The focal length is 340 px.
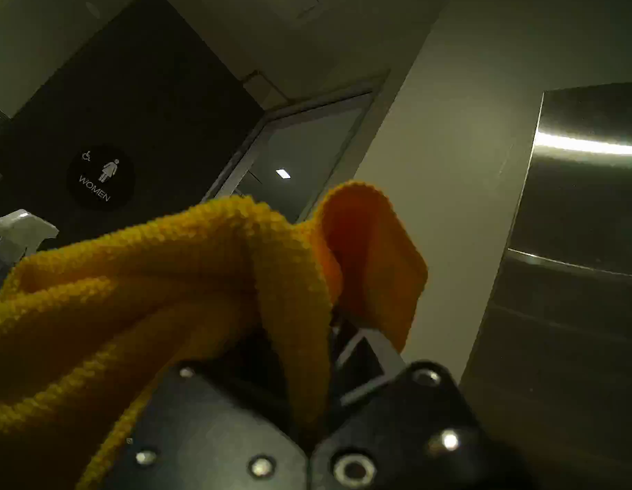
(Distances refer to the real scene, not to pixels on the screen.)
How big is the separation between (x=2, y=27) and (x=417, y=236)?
195.5 cm

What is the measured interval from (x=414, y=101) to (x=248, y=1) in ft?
5.060

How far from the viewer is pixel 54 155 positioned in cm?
124.2

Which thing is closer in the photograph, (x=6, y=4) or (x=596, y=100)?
(x=596, y=100)

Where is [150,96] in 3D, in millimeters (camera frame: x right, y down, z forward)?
(-794, -705, 1478)

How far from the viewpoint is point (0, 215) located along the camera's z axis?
113.4 centimetres

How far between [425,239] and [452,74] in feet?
1.191

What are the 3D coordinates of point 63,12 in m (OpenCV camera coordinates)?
(-1.222, -1.103, 1.276)

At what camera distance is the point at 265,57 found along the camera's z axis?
189.8 cm

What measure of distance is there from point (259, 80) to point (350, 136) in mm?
869

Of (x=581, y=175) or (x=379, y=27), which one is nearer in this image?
(x=581, y=175)

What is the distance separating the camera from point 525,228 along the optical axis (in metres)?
0.291

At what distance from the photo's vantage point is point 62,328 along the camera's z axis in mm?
66

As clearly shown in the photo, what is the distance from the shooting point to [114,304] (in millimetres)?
68

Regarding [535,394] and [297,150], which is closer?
[535,394]

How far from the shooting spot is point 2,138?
1094 mm

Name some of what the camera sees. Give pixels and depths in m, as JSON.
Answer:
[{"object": "WOMEN sign", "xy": [99, 176], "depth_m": 1.385}, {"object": "cloth", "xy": [138, 304], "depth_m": 0.070}]

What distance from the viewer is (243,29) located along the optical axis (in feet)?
5.861
